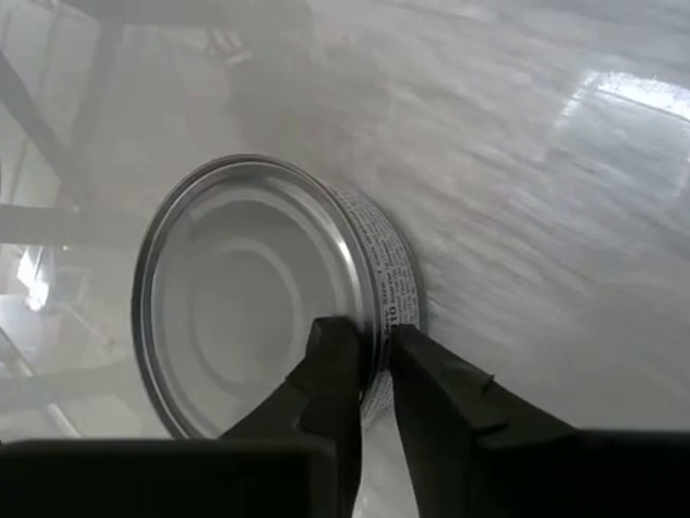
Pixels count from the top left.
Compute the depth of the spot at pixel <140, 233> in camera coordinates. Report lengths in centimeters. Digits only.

18.0

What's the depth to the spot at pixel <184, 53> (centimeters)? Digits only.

16.9

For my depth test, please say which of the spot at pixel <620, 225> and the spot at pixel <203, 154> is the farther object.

spot at pixel <203, 154>

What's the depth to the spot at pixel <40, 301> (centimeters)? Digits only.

21.5

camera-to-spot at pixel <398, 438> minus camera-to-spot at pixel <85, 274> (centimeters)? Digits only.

-7.0

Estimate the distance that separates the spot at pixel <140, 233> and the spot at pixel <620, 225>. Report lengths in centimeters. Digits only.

16.1

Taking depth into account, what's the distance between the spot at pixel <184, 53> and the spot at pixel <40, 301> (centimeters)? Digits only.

13.8

